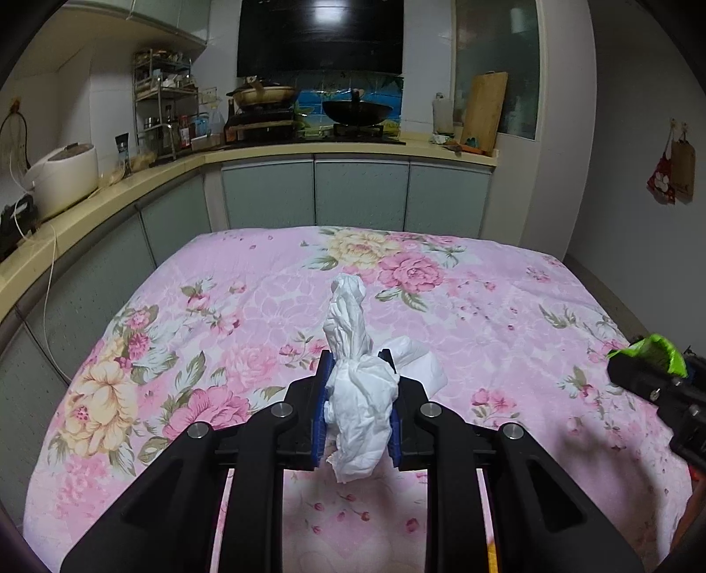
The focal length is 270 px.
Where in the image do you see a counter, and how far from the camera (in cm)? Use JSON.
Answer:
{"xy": [353, 147], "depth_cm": 90.5}

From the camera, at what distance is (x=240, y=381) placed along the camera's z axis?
0.621ft

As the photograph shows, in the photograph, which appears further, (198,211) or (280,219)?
(280,219)

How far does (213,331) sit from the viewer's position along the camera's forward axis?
227 mm

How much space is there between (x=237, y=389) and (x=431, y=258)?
0.910 feet

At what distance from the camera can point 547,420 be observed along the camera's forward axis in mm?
157

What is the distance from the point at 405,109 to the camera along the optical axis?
4.161 feet

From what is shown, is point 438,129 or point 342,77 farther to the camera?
point 438,129

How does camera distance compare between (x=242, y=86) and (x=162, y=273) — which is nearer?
(x=162, y=273)

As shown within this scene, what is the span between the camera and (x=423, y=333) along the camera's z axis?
0.789ft

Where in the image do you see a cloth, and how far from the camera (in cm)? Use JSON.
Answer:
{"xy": [247, 318], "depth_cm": 24.6}

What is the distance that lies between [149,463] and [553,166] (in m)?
1.172

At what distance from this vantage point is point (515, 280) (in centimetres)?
31.7

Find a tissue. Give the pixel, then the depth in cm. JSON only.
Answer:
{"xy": [358, 397], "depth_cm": 7.6}

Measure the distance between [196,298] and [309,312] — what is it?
0.421 ft

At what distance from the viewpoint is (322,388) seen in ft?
0.280

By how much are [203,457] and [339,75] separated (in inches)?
62.79

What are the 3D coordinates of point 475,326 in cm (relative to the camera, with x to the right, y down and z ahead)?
(12.1, 3.9, 24.8)

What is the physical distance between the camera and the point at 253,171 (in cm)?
90.2

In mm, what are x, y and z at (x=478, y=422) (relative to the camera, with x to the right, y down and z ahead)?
(92, 99, 166)
